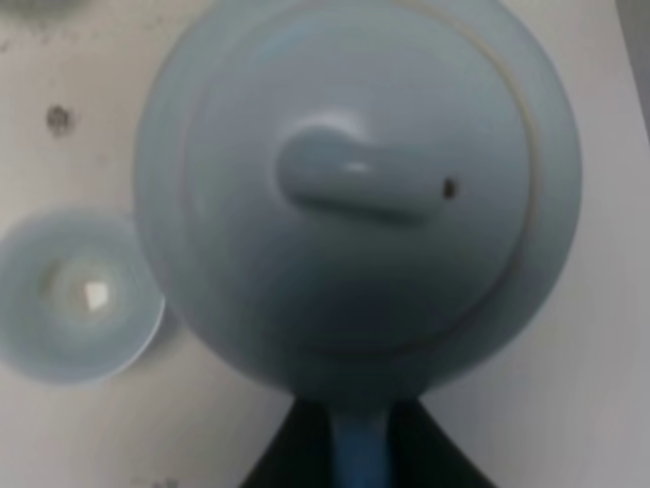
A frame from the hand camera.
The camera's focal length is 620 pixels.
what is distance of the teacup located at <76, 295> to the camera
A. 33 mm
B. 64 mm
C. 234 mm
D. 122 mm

C

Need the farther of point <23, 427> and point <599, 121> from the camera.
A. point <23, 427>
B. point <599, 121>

B

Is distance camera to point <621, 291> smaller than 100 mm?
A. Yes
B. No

B

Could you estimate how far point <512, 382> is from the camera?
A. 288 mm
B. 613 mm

A

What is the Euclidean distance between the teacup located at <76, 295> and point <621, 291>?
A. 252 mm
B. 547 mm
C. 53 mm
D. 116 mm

A

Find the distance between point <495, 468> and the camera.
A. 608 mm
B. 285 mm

B

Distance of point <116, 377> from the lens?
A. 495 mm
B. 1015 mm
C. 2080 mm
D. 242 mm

D

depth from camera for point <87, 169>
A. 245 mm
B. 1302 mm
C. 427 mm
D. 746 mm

A

